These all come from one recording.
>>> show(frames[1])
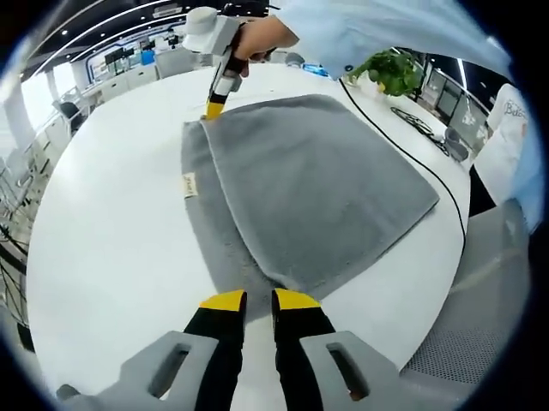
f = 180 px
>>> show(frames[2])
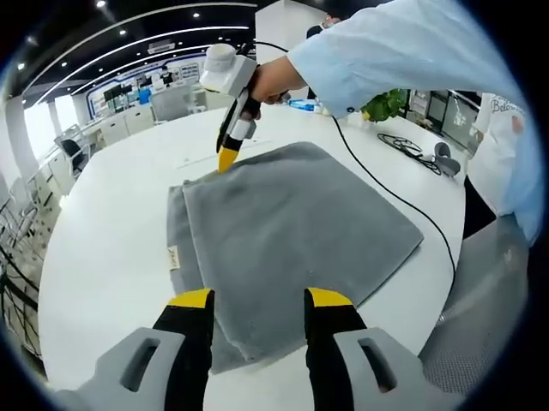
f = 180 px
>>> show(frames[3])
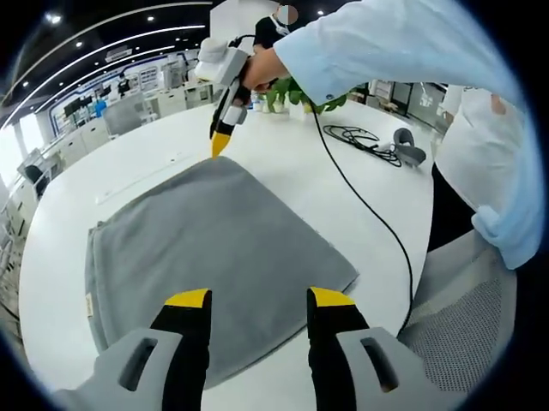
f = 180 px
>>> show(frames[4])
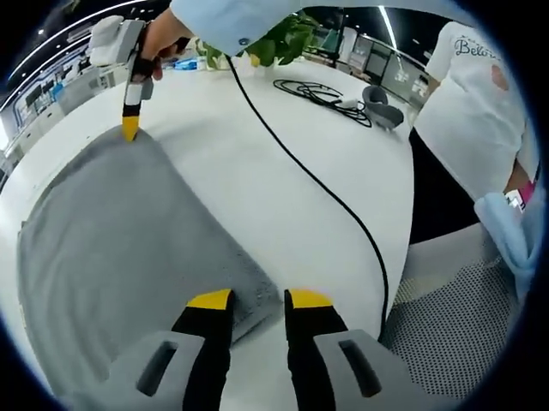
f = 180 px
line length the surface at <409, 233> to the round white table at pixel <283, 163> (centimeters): 20.4
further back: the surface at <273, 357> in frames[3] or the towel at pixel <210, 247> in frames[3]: towel at pixel <210, 247> in frames[3]
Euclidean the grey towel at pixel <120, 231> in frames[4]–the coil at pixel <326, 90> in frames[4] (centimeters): 67.7
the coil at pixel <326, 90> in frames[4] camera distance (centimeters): 51.7
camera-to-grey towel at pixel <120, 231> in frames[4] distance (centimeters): 14.0
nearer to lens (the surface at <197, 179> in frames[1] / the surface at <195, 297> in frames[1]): surface at <195, 297> in frames[1]
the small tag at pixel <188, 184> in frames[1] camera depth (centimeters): 20.3
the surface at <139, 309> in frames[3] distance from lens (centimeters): 16.4
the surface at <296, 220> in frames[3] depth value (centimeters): 28.1
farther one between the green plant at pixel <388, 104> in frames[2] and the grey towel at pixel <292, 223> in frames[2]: green plant
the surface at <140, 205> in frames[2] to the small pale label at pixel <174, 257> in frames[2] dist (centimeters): 17.1
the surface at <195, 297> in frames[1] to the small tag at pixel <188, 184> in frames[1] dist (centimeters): 13.1
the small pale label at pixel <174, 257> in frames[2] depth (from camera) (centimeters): 22.2
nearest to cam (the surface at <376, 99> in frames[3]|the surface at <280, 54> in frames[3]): surface at <280, 54> in frames[3]
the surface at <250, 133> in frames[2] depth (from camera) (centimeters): 26.0
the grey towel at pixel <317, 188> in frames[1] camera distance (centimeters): 21.4
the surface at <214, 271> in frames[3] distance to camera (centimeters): 21.8
